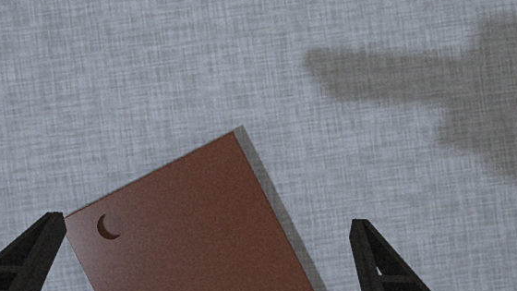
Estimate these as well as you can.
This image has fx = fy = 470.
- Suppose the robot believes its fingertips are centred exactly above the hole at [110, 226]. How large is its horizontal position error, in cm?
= 7
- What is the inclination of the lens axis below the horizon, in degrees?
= 85
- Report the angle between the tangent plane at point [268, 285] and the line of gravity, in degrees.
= 90
